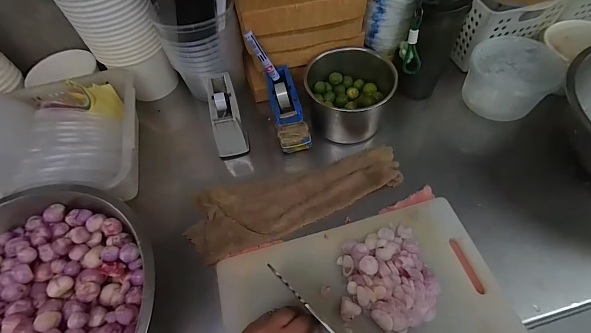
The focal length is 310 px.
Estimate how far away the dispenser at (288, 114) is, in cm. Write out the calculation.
Opposite edges: (275, 66), (300, 150)
Actual size across the line of sight ~ 16.1 cm
Apparent size = sqrt((300 - 275)**2 + (150 - 66)**2) = 88 px
Depth = focal length * actual size / apparent size = 310 * 16.1 / 88 = 56.7 cm
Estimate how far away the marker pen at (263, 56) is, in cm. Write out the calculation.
Opposite edges: (246, 31), (277, 80)
Actual size across the line of sight ~ 9.7 cm
Apparent size = sqrt((277 - 246)**2 + (80 - 31)**2) = 58 px
Depth = focal length * actual size / apparent size = 310 * 9.7 / 58 = 51.8 cm
